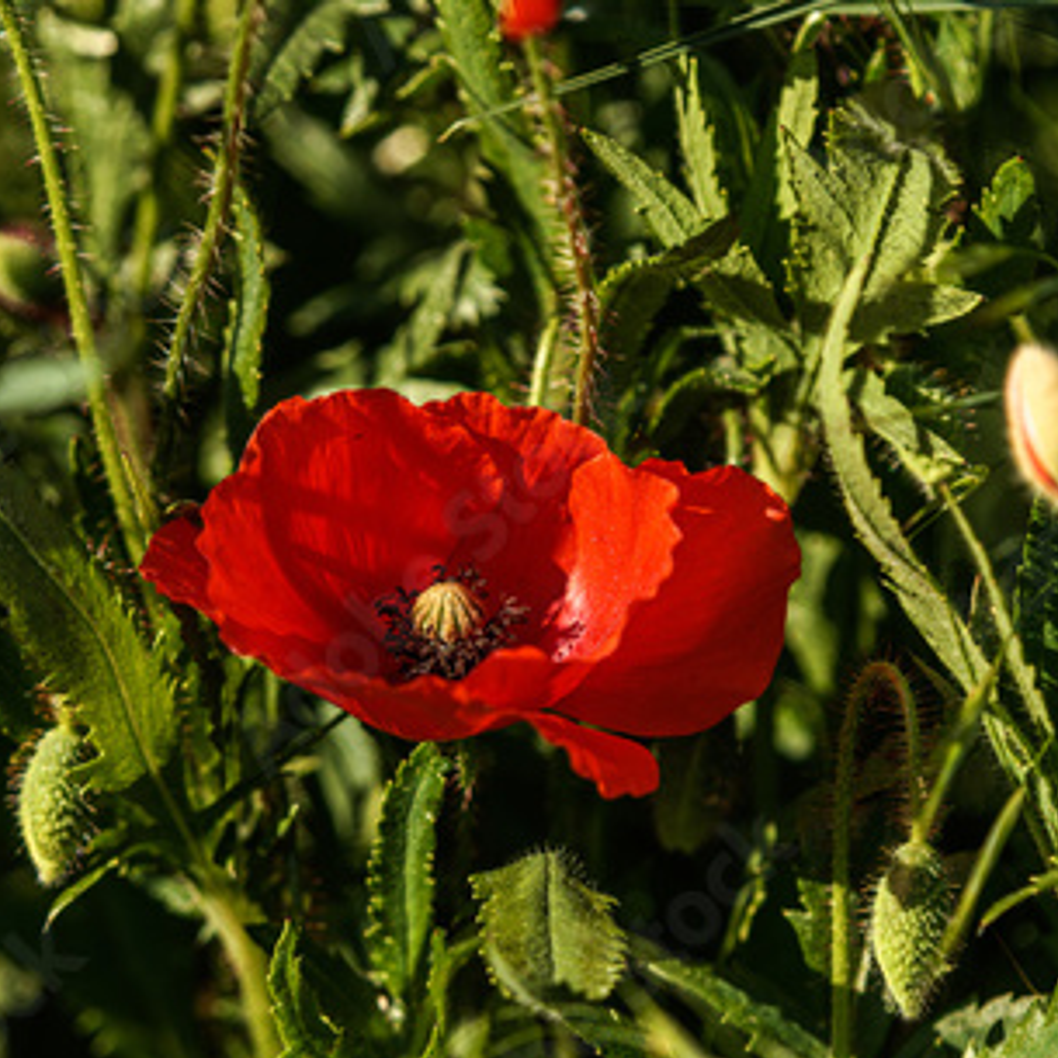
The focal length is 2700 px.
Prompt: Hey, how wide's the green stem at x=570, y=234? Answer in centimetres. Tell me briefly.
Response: 0.3 centimetres or so.

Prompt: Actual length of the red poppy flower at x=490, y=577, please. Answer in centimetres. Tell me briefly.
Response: Looks like 6.4 centimetres.

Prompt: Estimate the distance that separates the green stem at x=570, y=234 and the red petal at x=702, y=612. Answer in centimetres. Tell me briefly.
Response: About 4.3 centimetres apart.

